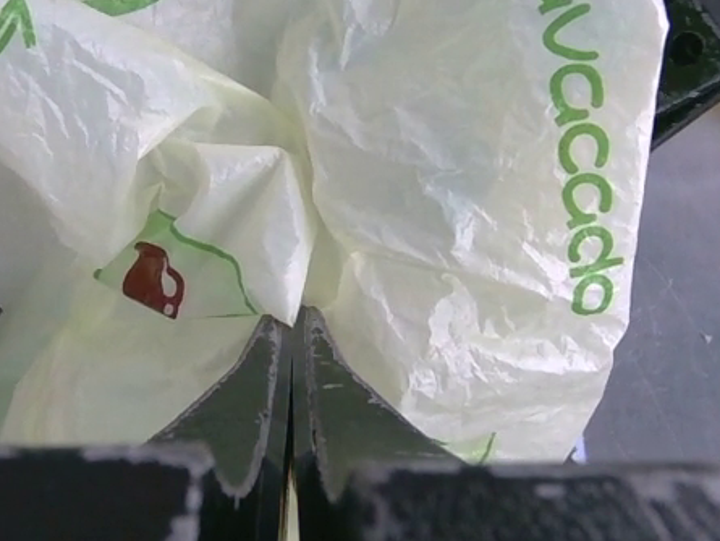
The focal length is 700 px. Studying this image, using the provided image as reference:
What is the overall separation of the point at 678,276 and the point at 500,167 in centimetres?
52.5

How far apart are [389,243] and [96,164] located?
62 mm

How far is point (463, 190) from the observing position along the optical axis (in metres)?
0.14

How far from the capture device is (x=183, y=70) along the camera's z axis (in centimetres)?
14.1

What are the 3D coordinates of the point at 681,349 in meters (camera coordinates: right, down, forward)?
(0.256, 0.062, 0.584)

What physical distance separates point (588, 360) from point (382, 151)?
0.194 ft

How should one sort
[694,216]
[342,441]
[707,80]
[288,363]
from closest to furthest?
[342,441], [288,363], [707,80], [694,216]

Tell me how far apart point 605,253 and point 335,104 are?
0.06 m

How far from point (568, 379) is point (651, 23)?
70mm

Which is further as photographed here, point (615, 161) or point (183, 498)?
point (615, 161)

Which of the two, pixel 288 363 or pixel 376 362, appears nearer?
pixel 288 363

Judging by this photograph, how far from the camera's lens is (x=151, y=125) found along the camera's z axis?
140 millimetres

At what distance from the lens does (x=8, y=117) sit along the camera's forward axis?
5.00 inches

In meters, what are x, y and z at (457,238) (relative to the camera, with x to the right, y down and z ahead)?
(0.019, -0.006, 0.141)

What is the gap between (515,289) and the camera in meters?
0.14

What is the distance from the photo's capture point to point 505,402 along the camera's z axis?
0.14 m

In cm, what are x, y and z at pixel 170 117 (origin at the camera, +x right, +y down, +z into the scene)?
(-3.9, -3.2, 14.2)

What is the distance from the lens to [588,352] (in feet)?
0.48

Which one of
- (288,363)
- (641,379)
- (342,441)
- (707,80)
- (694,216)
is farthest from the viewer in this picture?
(694,216)

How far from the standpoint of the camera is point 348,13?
5.66 inches

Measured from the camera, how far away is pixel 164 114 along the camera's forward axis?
0.14 metres

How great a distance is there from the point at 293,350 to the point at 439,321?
37 millimetres

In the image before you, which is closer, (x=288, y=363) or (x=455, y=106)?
(x=288, y=363)
